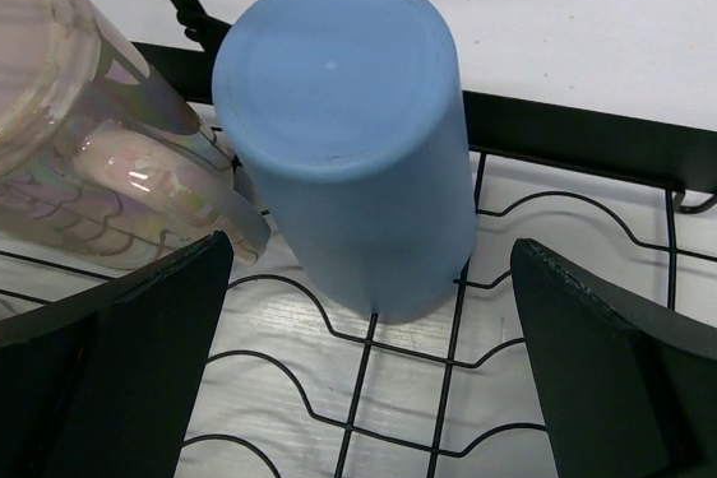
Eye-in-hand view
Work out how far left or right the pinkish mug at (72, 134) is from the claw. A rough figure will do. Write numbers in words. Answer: nine centimetres to the left
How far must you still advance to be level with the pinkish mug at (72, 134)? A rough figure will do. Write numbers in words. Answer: three centimetres
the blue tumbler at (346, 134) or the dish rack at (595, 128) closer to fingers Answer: the blue tumbler
